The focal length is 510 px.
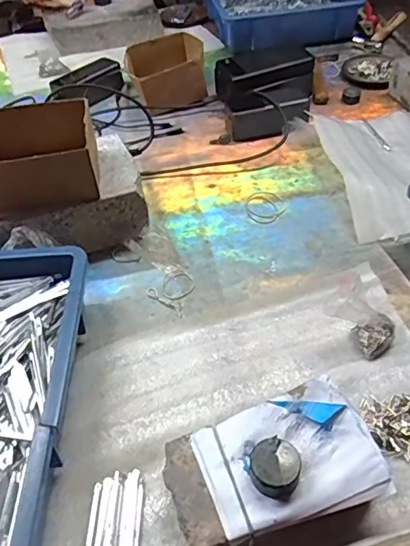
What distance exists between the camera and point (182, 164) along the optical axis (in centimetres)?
76.7

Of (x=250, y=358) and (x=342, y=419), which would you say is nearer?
(x=342, y=419)

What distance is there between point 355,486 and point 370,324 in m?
0.18

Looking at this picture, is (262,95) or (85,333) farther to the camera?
(262,95)

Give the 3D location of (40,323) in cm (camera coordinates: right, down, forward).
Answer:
(-16.3, 5.0, 50.9)

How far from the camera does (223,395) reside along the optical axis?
19.28 inches

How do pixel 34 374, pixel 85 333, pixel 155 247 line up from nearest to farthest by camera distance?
pixel 34 374 < pixel 85 333 < pixel 155 247

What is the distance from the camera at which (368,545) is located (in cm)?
40.0

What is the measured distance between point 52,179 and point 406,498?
46.4 centimetres

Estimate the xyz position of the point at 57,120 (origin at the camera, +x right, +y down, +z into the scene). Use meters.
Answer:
(-0.180, -0.186, 0.622)

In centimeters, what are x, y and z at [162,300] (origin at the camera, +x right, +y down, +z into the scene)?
(-4.9, 3.2, 58.9)

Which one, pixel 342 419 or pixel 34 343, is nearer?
pixel 342 419

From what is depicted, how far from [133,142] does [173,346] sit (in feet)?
1.35

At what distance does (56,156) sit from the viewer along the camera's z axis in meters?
0.55

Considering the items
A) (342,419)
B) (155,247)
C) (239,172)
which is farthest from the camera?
(239,172)

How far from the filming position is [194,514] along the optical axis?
388mm

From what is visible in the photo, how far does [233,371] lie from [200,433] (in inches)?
3.56

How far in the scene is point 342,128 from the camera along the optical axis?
0.75 m

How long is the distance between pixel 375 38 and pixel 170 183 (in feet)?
1.79

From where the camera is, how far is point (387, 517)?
1.353 ft

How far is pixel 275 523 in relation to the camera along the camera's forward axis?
37.9 centimetres

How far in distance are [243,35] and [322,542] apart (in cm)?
88.3

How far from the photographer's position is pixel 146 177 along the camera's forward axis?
0.75m
